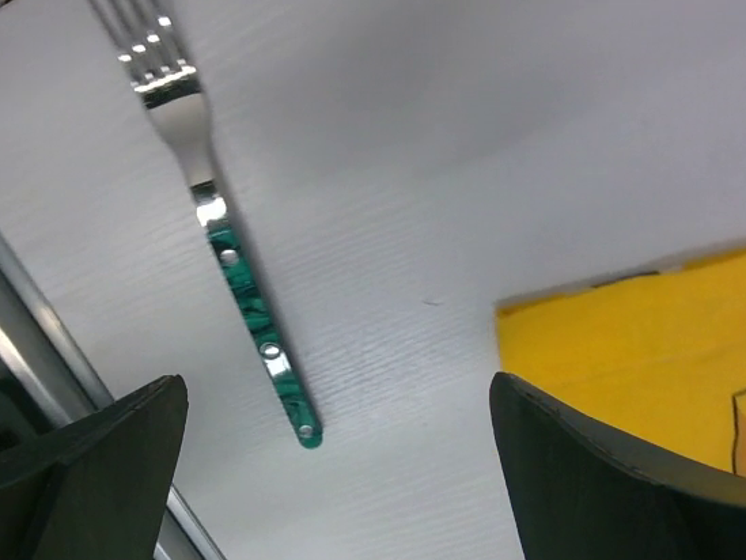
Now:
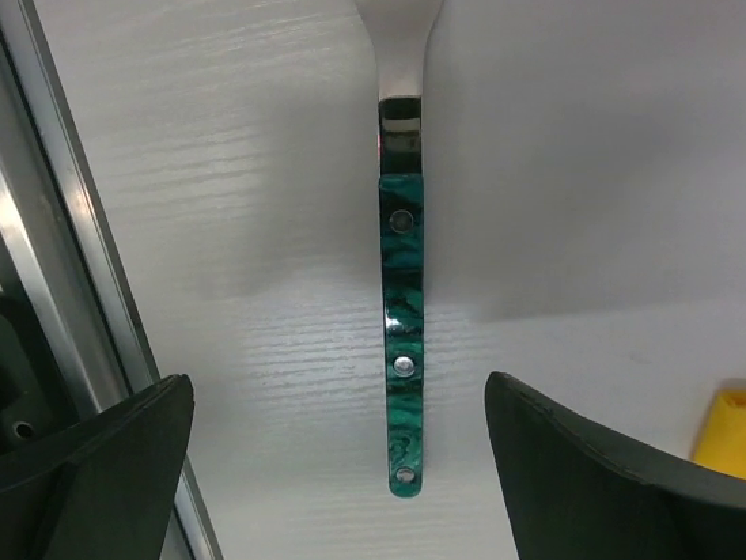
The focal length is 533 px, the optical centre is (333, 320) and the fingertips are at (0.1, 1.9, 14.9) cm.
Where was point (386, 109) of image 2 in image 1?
[196, 193]
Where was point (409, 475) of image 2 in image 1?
[309, 429]
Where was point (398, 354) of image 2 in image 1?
[264, 344]
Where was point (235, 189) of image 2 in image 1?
[126, 265]
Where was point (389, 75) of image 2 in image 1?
[191, 171]
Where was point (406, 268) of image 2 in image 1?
[244, 286]
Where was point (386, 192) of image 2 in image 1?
[214, 241]
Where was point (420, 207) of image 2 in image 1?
[238, 245]
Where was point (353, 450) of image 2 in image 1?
[265, 422]
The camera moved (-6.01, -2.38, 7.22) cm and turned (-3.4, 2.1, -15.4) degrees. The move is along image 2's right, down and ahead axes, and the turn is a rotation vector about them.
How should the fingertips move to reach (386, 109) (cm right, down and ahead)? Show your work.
Match in image 1: (196, 193)
Lens distortion: small
With the camera's turn undone = (196, 193) rotated by (3.4, -2.1, 15.4) degrees = (217, 123)
Shift in x = 217 - 386 = -169 px
Pixels from centre = 217 - 333 = -116 px
Depth = (focal length · move right - pixels from centre · move ahead) / shift = (533 · (-6.01) - (-116) · 7.22) / (-169) = (-3203.33 - (-837.52)) / (-169) = -2365.81 / (-169) = 14.0 cm
Right of the camera = (x - centre x) · depth / focal length = (386 - 333) · 14.0 / 533 = 1.4 cm
Down from the camera = (y - centre y) · depth / focal length = (109 - 320) · 14.0 / 533 = -5.5 cm
Offset = (right, down, depth) - fingertips = (1.4, -5.5, 14.0) - (0.1, 1.9, 14.9) = (1.3, -7.4, -0.9) cm
Would closing now pinch that exact spot? no
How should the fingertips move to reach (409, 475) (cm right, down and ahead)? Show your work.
Match in image 1: (309, 429)
Lens distortion: small
With the camera's turn undone = (309, 429) rotated by (3.4, -2.1, 15.4) degrees = (266, 384)
Shift in x = 266 - 409 = -143 px
Pixels from centre = 266 - 333 = -67 px
Depth = (focal length · move right - pixels from centre · move ahead) / shift = (533 · (-6.01) - (-67) · 7.22) / (-143) = (-3203.33 - (-483.74)) / (-143) = -2719.59 / (-143) = 19.0 cm
Right of the camera = (x - centre x) · depth / focal length = (409 - 333) · 19.0 / 533 = 2.7 cm
Down from the camera = (y - centre y) · depth / focal length = (475 - 320) · 19.0 / 533 = 5.5 cm
Offset = (right, down, depth) - fingertips = (2.7, 5.5, 19.0) - (0.1, 1.9, 14.9) = (2.6, 3.6, 4.1) cm
Would closing now pinch that exact spot? no
